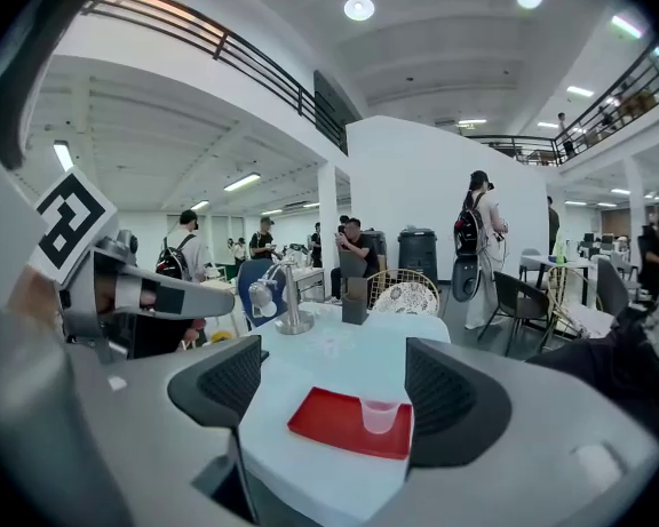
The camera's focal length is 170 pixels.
Operator: From the spot at pixel 290,280, how far is the red tray seen at 325,415? I need it in m.
Robot: 0.43 m
Operator: Say how far the spot at pixel 256,128 is from the spot at pixel 310,178. I need it in m.
Robot: 2.37 m
Operator: Guess how far the spot at pixel 290,280 is from the lens. I need it in m.
Robot: 0.61 m
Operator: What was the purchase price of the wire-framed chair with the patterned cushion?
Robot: The price cannot be determined from the photo.
Operator: What depth does the camera see the spot at pixel 310,178 at? I need it in m.
Robot: 3.95 m
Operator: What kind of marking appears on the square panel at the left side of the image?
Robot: The panel bears a black-and-white geometric pattern resembling a fiducial marker.
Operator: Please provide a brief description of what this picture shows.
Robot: A gripper is positioned over a white table holding a red tray with a translucent cup, in a large white indoor space where several people are standing or sitting.
